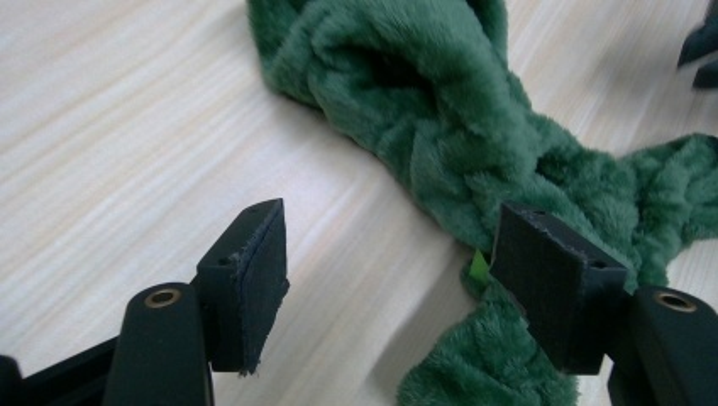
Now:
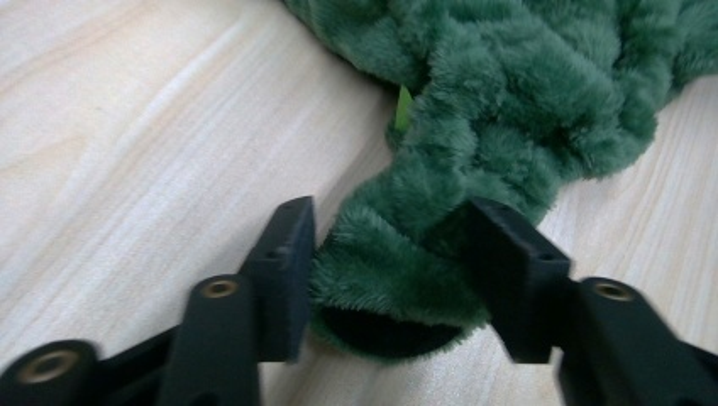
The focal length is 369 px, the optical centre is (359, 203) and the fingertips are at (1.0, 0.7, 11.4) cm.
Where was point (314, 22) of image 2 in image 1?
[412, 190]
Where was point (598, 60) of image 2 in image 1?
[621, 232]
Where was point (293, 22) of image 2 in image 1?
[393, 182]
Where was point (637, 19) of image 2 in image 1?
[652, 193]
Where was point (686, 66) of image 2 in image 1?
[692, 234]
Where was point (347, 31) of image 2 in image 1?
[439, 202]
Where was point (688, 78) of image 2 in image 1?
[694, 241]
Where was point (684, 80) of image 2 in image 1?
[691, 241]
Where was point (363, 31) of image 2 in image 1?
[452, 207]
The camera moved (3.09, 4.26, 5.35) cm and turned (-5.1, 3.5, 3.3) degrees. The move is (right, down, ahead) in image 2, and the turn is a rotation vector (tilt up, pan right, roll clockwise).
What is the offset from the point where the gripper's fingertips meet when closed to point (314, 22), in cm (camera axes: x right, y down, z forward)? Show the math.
Same point in image 1: (412, 190)
Lens distortion: small
Corrected for the turn = (412, 190) rotated by (5.1, -3.5, -3.3) degrees = (388, 155)
Shift in y = 155 - 22 = 133 px
Pixels from centre = 155 - 203 = -48 px
Depth = (focal length × move down - pixels from centre × move ahead) / shift = (369 × 4.26 - (-48) × 5.35) / 133 = (1571.94 - (-256.8)) / 133 = 1828.74 / 133 = 13.7 cm
Right of the camera = (x - centre x) × depth / focal length = (314 - 359) × 13.7 / 369 = -1.7 cm
Down from the camera = (y - centre y) × depth / focal length = (22 - 203) × 13.7 / 369 = -6.7 cm
From the fingertips = (right, down, depth) - fingertips = (-1.7, -6.7, 13.7) - (1.0, 0.7, 11.4) = (-2.7, -7.4, 2.3) cm
Would the fingertips close on that exact spot? no
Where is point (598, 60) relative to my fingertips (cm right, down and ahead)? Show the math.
Same point in image 1: (621, 232)
Lens distortion: small
Corrected for the turn = (621, 232) rotated by (5.1, -3.5, -3.3) degrees = (588, 185)
Shift in y = 185 - 60 = 125 px
Pixels from centre = 185 - 203 = -18 px
Depth = (focal length × move down - pixels from centre × move ahead) / shift = (369 × 4.26 - (-18) × 5.35) / 125 = (1571.94 - (-96.3)) / 125 = 1668.24 / 125 = 13.3 cm
Right of the camera ≈ 8.7 cm
Down from the camera ≈ -5.3 cm
From the fingertips = (right, down, depth) - fingertips = (8.7, -5.3, 13.3) - (1.0, 0.7, 11.4) = (7.7, -6.0, 1.9) cm
Would the fingertips close on that exact spot? no
